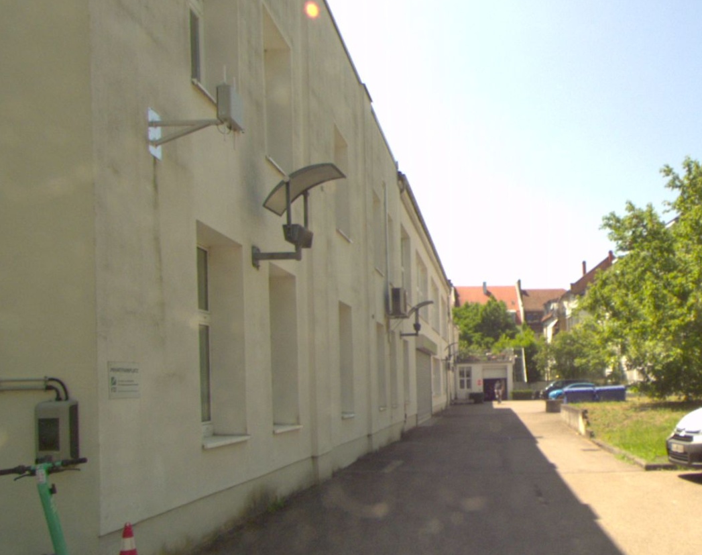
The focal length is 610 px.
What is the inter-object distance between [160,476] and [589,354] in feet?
202

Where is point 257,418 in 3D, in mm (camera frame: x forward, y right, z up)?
(7904, -1097, -1764)

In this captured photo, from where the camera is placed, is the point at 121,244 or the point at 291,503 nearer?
the point at 121,244

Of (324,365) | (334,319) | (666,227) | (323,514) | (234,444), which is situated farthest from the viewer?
(666,227)

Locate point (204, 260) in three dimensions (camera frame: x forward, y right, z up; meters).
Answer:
(7.84, -1.59, 0.16)

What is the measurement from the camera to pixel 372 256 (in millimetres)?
15400

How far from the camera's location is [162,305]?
6.08m

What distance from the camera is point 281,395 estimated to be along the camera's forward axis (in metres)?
9.46

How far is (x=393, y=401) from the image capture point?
1871 centimetres

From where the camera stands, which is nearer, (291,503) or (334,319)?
(291,503)

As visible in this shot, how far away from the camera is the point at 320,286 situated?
35.3 ft

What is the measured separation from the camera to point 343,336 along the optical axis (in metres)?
13.3

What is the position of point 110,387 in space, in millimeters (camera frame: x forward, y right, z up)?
(5220, -1779, -883)

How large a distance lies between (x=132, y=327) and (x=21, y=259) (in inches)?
34.1

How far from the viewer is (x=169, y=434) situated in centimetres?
593

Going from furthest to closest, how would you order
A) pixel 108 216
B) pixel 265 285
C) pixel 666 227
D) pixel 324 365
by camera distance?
pixel 666 227
pixel 324 365
pixel 265 285
pixel 108 216

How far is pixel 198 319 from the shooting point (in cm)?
775

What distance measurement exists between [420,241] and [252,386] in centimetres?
2045

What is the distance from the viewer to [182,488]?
6.01 m

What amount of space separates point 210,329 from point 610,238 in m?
16.1

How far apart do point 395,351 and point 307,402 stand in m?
9.25

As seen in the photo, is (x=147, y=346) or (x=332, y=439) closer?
(x=147, y=346)

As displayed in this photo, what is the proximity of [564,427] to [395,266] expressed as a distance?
8.29m
